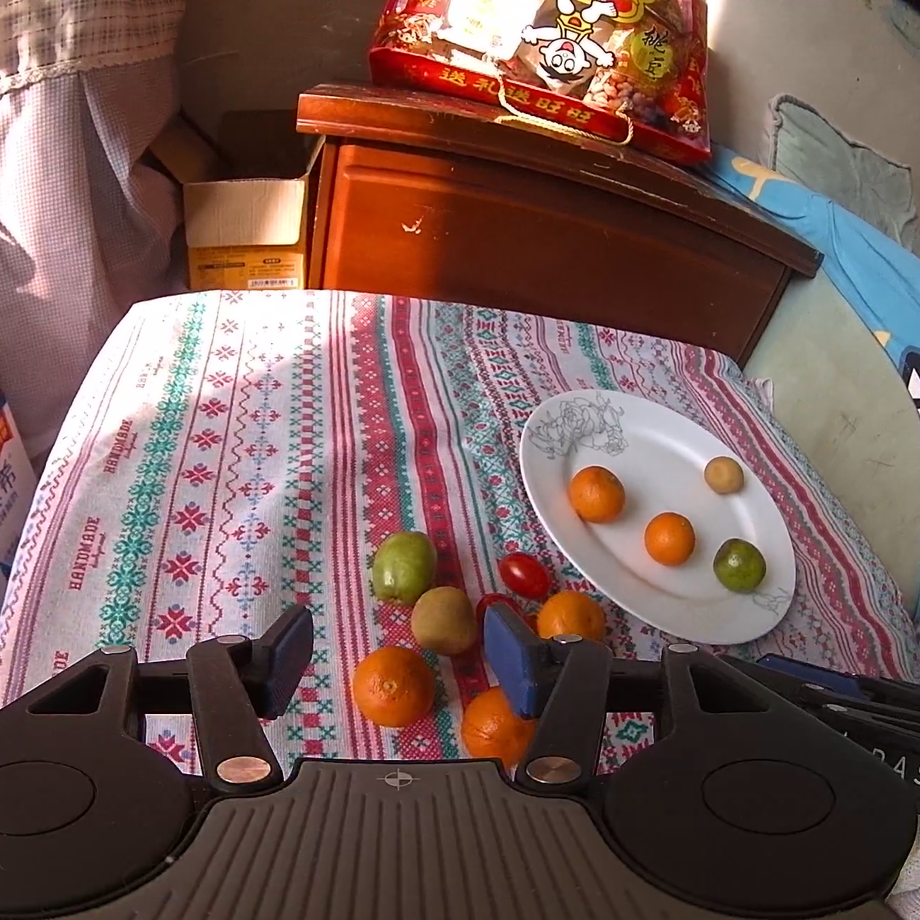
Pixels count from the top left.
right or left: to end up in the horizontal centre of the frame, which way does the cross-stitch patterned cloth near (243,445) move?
Right.
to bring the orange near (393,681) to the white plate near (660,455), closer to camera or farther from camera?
Farther.
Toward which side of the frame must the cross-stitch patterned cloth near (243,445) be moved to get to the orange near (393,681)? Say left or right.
Right.
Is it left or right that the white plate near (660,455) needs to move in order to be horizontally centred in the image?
Left.
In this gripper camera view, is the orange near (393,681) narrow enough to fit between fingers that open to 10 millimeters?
No.
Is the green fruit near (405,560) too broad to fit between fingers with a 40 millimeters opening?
No.
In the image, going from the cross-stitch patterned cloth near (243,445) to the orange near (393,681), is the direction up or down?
Down.
